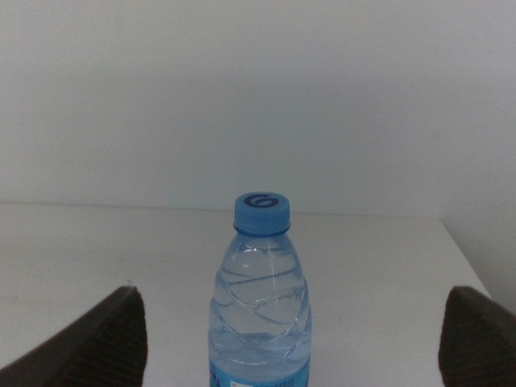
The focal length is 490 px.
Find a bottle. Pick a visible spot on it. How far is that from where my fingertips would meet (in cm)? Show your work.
Where the fingertips would meet: pixel (295, 322), depth ≈ 11.9 cm
Bottle: pixel (260, 312), depth ≈ 26.7 cm
Ahead = object depth - fingertip depth = 26.7 - 11.9 = 14.8 cm
Right of the fingertips ≈ -1.1 cm
Down from the fingertips ≈ 3.4 cm
Straight-line distance = √(ahead² + right² + down²) = √(14.8² + (-1.1)² + 3.4²) = 15.2 cm
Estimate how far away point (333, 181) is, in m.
0.644
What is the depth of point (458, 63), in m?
0.580
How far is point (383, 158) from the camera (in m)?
0.629
